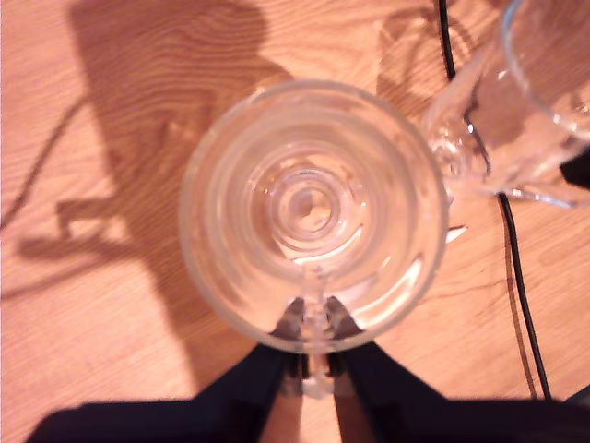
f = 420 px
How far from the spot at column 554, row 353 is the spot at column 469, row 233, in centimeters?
~11 cm

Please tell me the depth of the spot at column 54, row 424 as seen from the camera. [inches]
~2 in

